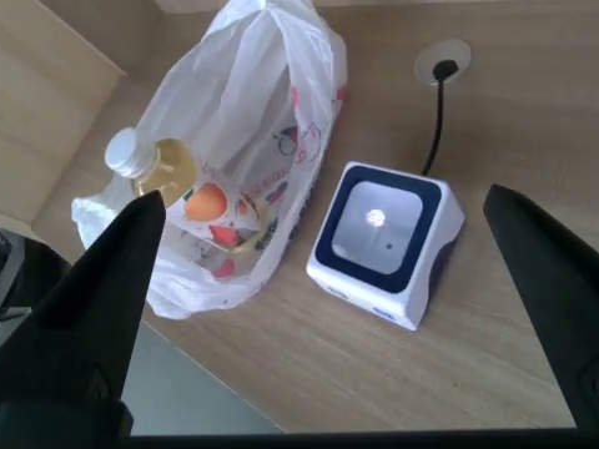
depth of the spot at pixel column 387, row 165 Answer: That's 43.1 cm.
what is distance of the spot at pixel column 247, row 344 to the camera Answer: Approximately 41.5 cm.
I'm trying to figure out if the spot at pixel column 517, row 349 or the spot at pixel column 136, row 34 is closer to the camera. Which? Answer: The spot at pixel column 517, row 349 is closer.
How far does the spot at pixel column 504, row 281 sit from the spot at pixel column 247, row 344? Answer: Around 24.7 cm, point to point.
how much further is the spot at pixel column 330, row 185 than the spot at pixel column 504, row 281 from the cam Answer: The spot at pixel column 330, row 185 is farther by 11.6 cm.
